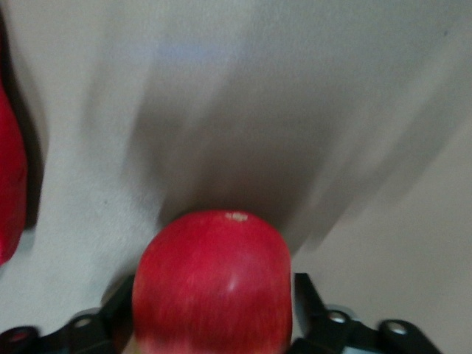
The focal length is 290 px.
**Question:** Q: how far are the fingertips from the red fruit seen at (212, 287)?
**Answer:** 4.0 centimeters

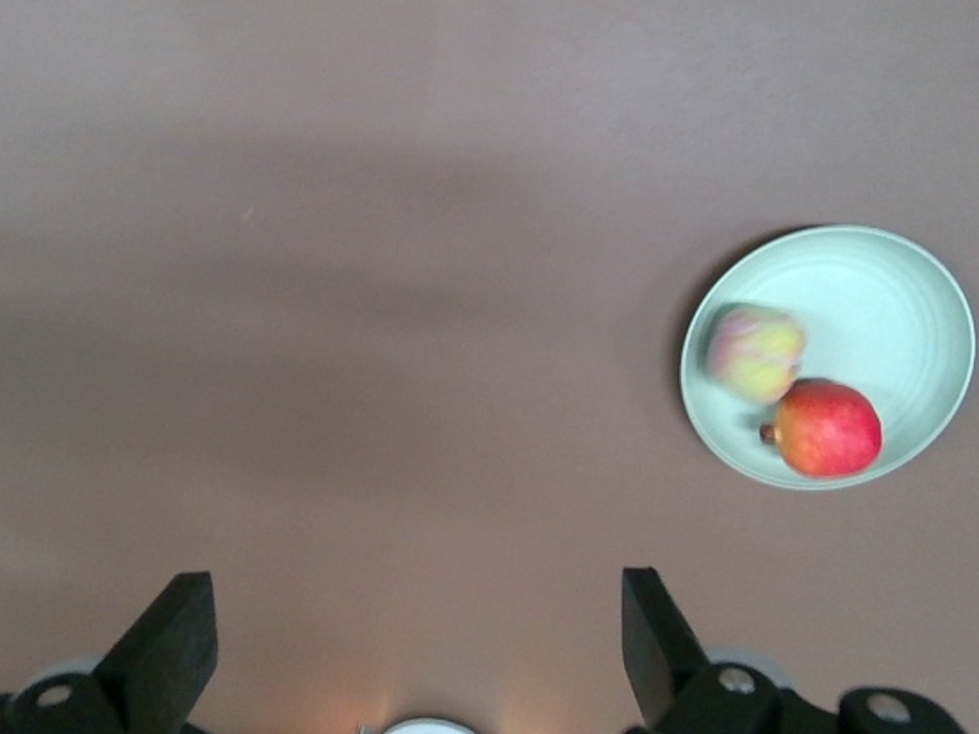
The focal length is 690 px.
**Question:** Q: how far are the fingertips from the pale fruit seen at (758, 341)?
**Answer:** 43.7 centimeters

